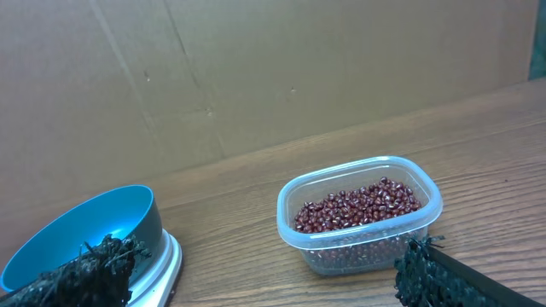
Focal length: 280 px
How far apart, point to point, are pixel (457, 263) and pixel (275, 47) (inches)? 21.4 inches
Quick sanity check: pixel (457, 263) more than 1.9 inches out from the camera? yes
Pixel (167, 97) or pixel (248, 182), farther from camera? pixel (167, 97)
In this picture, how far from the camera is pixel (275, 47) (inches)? 22.0 inches
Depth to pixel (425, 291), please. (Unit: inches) 3.3 inches
